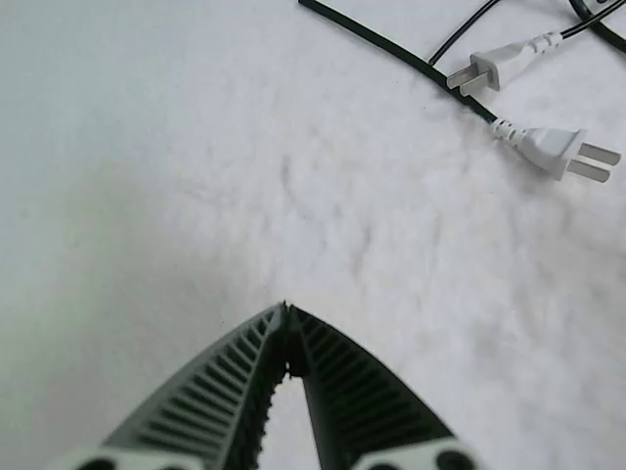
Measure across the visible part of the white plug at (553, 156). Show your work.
Physical size ≈ 1.9 cm
Endpoints: (551, 176), (558, 129)
Apparent size = √((558 - 551)² + (176 - 129)²) = 48 px
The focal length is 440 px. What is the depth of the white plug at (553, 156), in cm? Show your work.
Distance from the camera = focal length · physical size / apparent size = 440 · 1.9 / 48 = 17.4 cm
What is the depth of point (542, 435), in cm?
15.8
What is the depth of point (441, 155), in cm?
18.6
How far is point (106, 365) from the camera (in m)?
0.184
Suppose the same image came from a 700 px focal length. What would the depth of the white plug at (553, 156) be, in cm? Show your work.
Distance from the camera = focal length · physical size / apparent size = 700 · 1.9 / 48 = 27.7 cm
